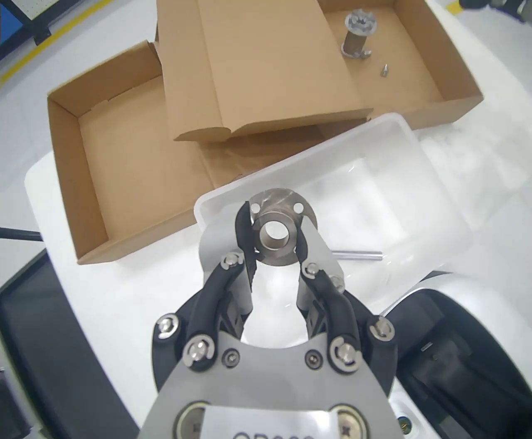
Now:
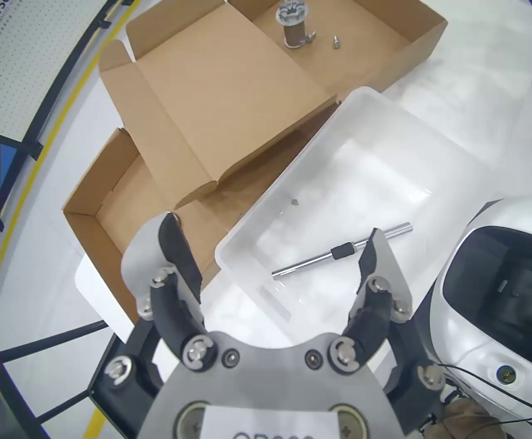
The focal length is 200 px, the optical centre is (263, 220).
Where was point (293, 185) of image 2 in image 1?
[293, 175]
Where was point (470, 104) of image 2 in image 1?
[470, 175]
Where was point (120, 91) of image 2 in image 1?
[169, 4]
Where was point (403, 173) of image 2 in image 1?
[392, 208]
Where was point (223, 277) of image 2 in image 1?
[192, 233]
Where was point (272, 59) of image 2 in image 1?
[327, 51]
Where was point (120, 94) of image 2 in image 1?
[168, 6]
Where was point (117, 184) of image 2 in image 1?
[117, 97]
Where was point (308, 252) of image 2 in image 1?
hidden
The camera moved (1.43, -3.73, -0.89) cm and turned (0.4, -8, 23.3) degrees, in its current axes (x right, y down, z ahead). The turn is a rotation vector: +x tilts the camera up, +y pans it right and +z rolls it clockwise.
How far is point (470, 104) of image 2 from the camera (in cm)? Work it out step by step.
Same point in image 1: (470, 175)
Lens distortion: too large to triangulate
Depth by eye: about 29.0 cm
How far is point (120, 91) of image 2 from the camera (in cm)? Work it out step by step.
Same point in image 1: (169, 4)
Lens distortion: too large to triangulate
Depth by eye: about 30.9 cm
